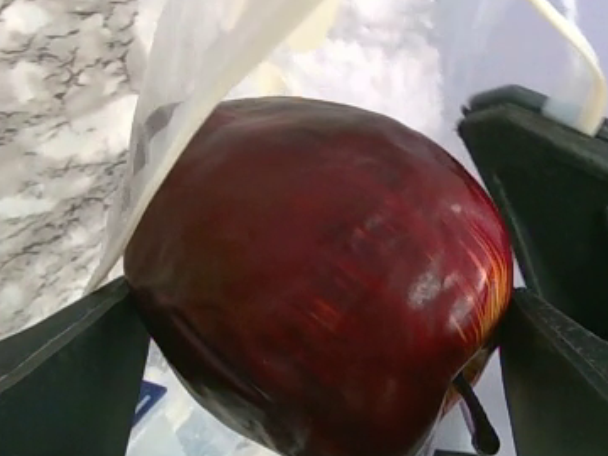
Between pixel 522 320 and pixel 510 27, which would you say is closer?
pixel 522 320

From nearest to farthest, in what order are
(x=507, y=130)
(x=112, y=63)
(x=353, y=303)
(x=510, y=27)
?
(x=353, y=303) → (x=507, y=130) → (x=112, y=63) → (x=510, y=27)

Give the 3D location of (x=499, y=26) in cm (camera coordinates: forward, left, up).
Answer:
(66.7, -20.1, 20.8)

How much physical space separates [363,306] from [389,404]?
0.017 meters

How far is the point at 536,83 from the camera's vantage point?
0.668 metres

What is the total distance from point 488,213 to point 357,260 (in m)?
0.029

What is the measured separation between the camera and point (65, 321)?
0.117 metres

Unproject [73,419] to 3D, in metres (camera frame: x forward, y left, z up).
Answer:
(0.112, 0.038, -0.032)

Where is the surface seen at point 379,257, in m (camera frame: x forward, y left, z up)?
(0.109, -0.012, -0.005)

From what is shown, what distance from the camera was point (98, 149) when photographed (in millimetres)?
319

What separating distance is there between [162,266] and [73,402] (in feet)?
0.088

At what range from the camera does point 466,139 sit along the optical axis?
14.9cm

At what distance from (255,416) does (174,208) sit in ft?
0.128

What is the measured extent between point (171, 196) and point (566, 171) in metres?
0.084

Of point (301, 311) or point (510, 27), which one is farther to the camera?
point (510, 27)

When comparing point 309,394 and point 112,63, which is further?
point 112,63

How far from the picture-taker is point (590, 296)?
162mm

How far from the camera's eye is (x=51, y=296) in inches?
11.97

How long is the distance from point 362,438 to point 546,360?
3.4 cm

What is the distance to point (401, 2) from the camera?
1.932 ft

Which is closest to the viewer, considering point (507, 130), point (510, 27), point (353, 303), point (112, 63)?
point (353, 303)

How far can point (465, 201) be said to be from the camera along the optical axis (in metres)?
0.117

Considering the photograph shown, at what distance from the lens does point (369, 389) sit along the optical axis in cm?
10.7
